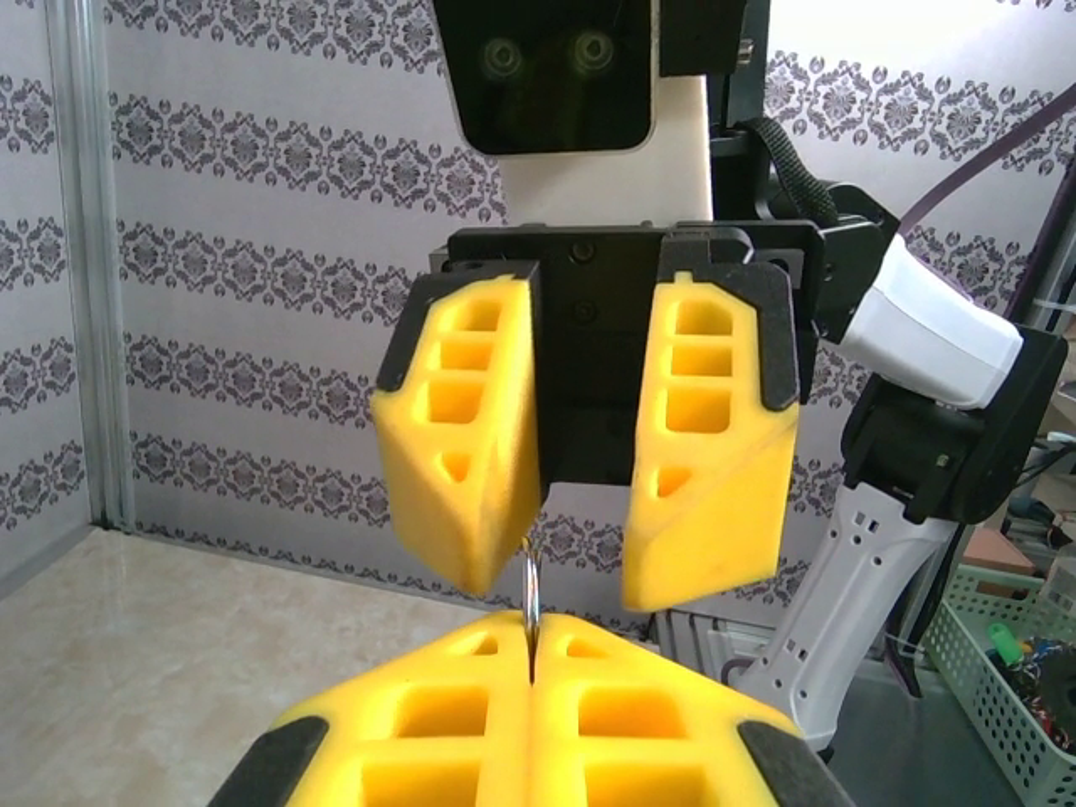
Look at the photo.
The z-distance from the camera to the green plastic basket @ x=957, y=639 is 29.8in.
